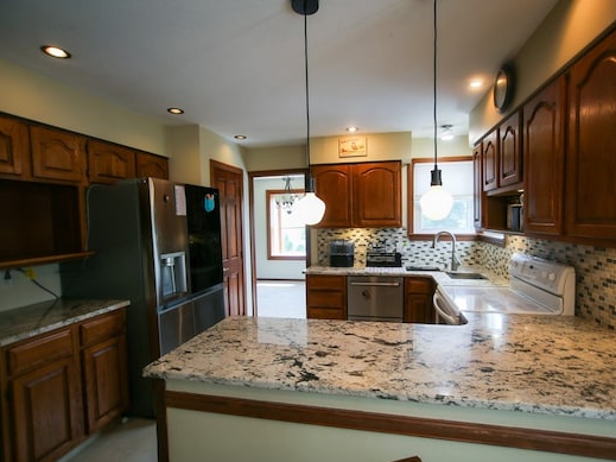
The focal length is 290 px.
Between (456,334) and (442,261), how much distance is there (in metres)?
2.45

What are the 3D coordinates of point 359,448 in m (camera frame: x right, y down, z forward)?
(0.19, 0.78, 1.03)

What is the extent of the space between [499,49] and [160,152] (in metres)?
3.10

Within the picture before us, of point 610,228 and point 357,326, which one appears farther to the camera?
point 357,326

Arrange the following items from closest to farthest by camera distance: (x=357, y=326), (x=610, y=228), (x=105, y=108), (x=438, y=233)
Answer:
(x=610, y=228)
(x=357, y=326)
(x=105, y=108)
(x=438, y=233)

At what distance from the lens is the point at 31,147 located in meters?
2.10

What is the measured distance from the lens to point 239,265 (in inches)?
157

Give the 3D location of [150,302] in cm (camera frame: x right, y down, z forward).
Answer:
(-119, 54, 233)

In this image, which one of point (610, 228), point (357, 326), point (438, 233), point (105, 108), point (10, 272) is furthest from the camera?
point (438, 233)

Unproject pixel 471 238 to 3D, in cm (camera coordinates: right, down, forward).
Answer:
(202, 9, 345)

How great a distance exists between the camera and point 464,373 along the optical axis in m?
1.01

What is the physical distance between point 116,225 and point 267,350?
177 centimetres

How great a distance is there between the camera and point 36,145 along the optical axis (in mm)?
2119

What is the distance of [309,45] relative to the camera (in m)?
1.74

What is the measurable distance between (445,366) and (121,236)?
237 cm

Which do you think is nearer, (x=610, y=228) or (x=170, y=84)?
(x=610, y=228)

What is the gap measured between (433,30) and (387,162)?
6.52ft

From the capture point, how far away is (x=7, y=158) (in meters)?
1.98

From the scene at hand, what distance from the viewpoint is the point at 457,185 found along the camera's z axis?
3.60 meters

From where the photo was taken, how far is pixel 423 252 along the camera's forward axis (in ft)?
12.0

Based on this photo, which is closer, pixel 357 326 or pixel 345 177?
pixel 357 326

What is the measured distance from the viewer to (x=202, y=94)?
8.04 ft

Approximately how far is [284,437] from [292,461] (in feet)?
0.30
